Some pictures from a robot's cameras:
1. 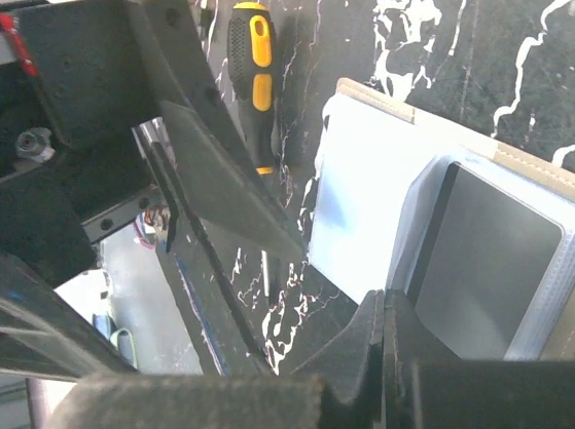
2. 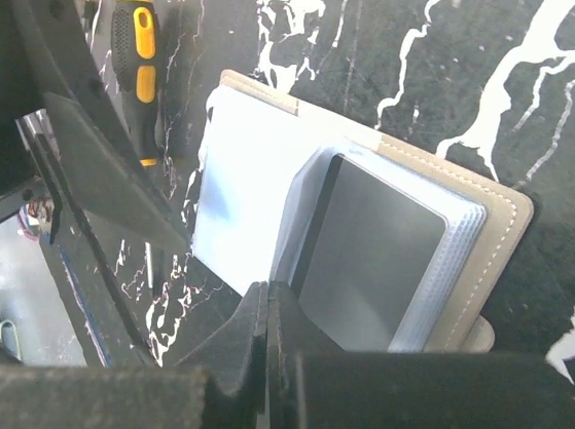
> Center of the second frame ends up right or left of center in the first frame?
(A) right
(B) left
(A) right
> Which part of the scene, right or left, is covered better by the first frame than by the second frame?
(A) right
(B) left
(B) left
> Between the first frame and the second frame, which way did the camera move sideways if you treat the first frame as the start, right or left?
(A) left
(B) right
(B) right
